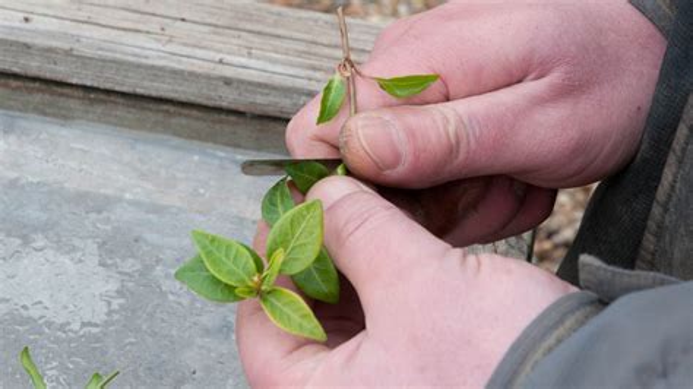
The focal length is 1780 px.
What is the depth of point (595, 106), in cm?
61.1
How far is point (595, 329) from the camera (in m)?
0.463
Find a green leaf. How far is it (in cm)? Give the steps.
Pixel: (298, 236)
Edges: (282, 272), (313, 201)
Size in the image = √((313 - 282)² + (272 - 201)²) = 77 px
True size ≈ 2.2 cm
Depth = focal length × true size / size in the image = 1780 × 2.2 / 77 = 50.9 cm
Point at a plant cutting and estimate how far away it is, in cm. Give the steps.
Pixel: (290, 227)
Edges: (240, 300), (372, 78)
Size in the image = √((372 - 240)² + (300 - 78)²) = 258 px
True size ≈ 7.5 cm
Depth = focal length × true size / size in the image = 1780 × 7.5 / 258 = 51.7 cm
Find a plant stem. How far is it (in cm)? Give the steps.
Pixel: (347, 62)
Edges: (339, 8), (354, 114)
Size in the image = √((354 - 339)² + (114 - 8)²) = 107 px
True size ≈ 3.5 cm
Depth = focal length × true size / size in the image = 1780 × 3.5 / 107 = 58.2 cm
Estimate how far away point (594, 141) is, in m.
0.613
